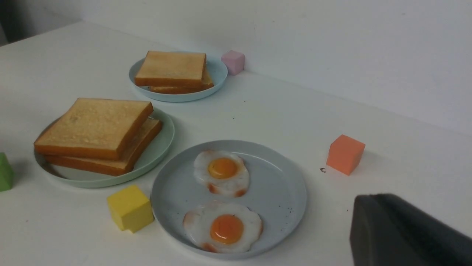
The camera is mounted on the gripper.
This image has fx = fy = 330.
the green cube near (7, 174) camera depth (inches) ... 16
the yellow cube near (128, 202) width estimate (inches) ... 2
